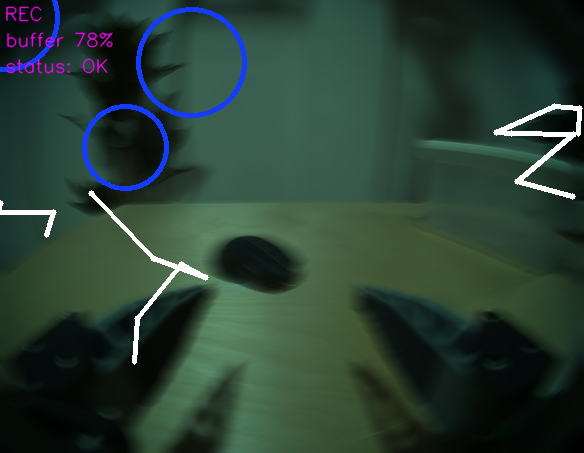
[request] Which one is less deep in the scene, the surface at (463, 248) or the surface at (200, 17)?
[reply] The surface at (463, 248).
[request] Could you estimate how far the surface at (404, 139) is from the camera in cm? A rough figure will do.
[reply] 160 cm.
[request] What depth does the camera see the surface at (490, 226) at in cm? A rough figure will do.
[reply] 31 cm.
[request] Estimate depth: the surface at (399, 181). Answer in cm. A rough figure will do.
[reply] 170 cm.
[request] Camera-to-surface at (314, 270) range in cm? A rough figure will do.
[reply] 28 cm.
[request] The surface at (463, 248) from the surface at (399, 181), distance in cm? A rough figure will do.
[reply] 153 cm.
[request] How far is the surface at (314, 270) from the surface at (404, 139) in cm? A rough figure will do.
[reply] 172 cm.
